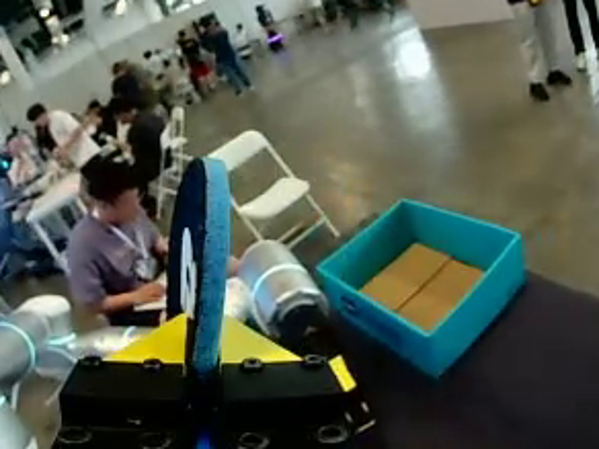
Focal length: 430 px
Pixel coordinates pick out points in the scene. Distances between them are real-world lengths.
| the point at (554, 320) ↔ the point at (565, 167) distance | 2.0 m |
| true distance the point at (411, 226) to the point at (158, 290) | 1.1 m |
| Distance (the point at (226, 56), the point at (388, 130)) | 4.1 m |
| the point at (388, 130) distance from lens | 3.8 m |
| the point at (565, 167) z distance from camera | 2.3 m |
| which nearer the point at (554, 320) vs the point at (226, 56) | the point at (554, 320) |
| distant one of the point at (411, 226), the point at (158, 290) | the point at (158, 290) |
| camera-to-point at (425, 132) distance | 3.5 m |
